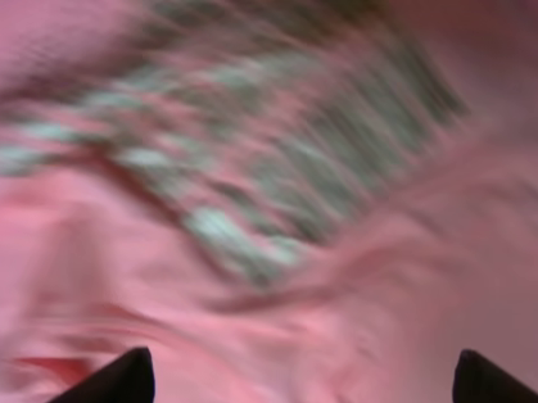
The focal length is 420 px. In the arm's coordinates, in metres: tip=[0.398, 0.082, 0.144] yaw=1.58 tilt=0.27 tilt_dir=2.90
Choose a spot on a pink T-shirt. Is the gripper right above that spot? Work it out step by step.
Pink T-shirt: at (320, 193)
Spot straight below the gripper: (286, 247)
Error right in the picture ~ 0.020 m
Error up in the picture ~ 0.032 m
Picture right, in the arm's axes = (cos(yaw), sin(yaw)) = (cos(1.58), sin(1.58)) = (-0.009, 1.000)
Picture up, in the arm's axes = (-sin(yaw), cos(yaw)) = (-1.000, -0.009)
Move = error right * picture right + error up * picture up = 0.020 * (-0.009, 1.000) + 0.032 * (-1.000, -0.009) = (-0.032, 0.020) m
New position = tip + move = (0.398, 0.082) + (-0.032, 0.020) = (0.366, 0.102) m
Distance to move = sqrt((-0.032)**2 + 0.020**2) = 0.038 m
Lined up (within 0.02 m)? 0.038 >= 0.02, so no
